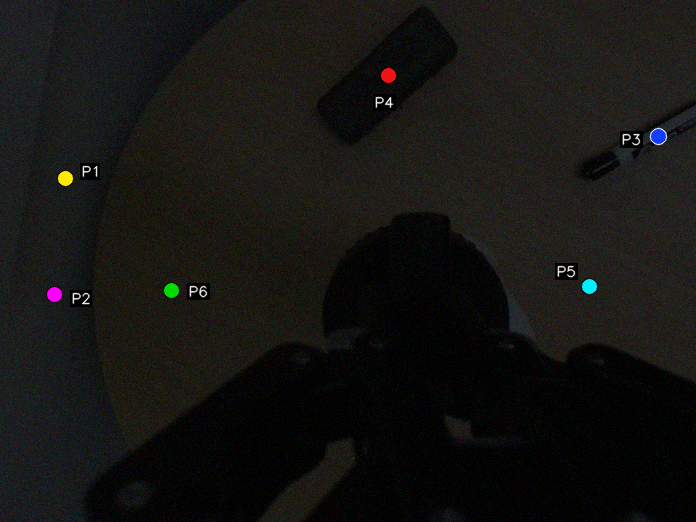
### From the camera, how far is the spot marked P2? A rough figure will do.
55 centimetres.

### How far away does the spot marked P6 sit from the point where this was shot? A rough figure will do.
57 centimetres.

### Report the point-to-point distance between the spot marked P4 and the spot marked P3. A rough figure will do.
23 centimetres.

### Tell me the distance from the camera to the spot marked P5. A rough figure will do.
50 centimetres.

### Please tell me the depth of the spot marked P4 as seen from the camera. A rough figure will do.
46 centimetres.

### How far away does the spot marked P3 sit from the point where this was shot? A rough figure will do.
46 centimetres.

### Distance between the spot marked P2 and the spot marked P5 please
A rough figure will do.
54 centimetres.

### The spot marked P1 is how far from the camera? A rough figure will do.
50 centimetres.

